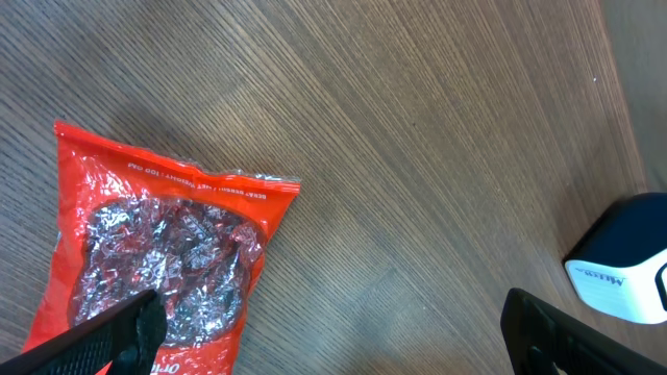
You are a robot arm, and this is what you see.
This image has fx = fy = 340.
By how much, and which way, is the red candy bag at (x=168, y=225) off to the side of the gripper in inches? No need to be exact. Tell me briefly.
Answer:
Looks like 3 in left.
